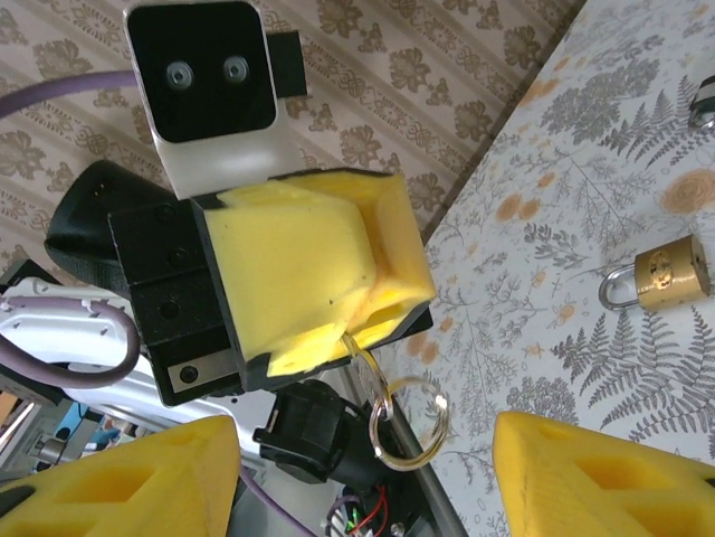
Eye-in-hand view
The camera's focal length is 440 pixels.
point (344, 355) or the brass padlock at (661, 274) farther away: The brass padlock at (661, 274).
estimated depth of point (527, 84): 29.0 inches.
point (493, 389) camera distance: 16.0 inches.
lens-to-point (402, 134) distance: 28.2 inches.
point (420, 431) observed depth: 18.3 inches.
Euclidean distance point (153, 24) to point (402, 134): 24.4 inches.
